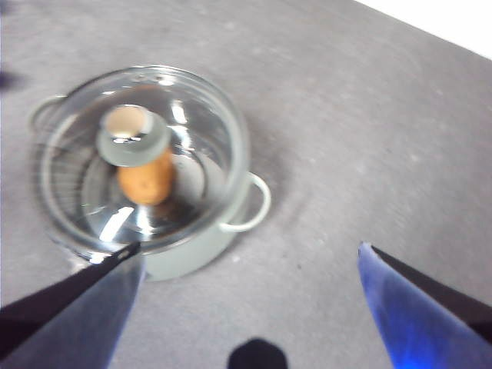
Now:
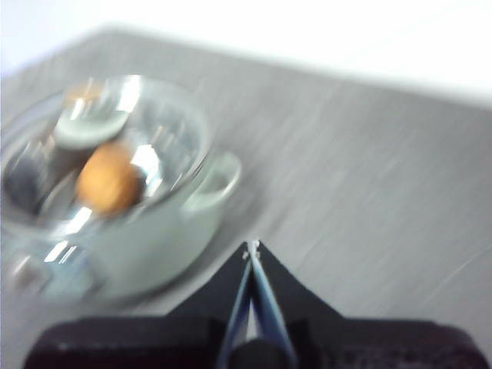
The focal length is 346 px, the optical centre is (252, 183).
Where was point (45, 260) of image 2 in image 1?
hidden
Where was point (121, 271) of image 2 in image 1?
[162, 271]
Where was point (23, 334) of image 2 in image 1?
hidden
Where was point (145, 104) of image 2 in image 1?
[182, 94]
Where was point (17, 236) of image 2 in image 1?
[76, 250]
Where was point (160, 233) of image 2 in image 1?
[196, 248]
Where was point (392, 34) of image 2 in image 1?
out of view
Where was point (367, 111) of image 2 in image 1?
[407, 84]
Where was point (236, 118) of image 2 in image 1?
[268, 75]
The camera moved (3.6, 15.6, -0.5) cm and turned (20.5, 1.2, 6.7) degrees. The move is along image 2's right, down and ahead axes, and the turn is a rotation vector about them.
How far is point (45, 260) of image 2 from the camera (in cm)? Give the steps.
Same point in image 1: hidden, so can't triangulate
Estimated depth: about 30.3 cm
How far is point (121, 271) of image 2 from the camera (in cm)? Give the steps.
Same point in image 1: (162, 271)
Lens distortion: small
Corrected for the turn = (162, 271) rotated by (-20.5, -1.2, -6.7) degrees = (158, 437)
Disparity in y = 437 - 271 = 166 px
Pixels from centre = 437 - 183 = 254 px
Depth = (focal length * move down - pixels from centre * move ahead) / disparity = (346 * 15.6 - 254 * (-0.5)) / 166 = (5397.6 - (-127)) / 166 = 5524.6 / 166 = 33.3 cm
